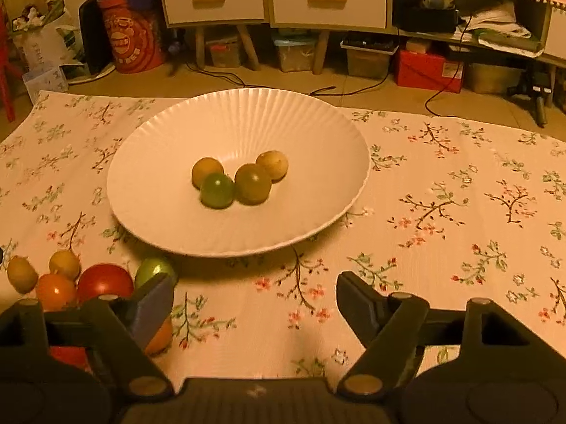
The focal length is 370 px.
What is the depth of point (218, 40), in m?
1.247
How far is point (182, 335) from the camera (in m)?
0.218
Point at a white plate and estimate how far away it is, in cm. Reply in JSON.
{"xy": [152, 196], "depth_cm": 28.4}
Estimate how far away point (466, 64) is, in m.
1.012
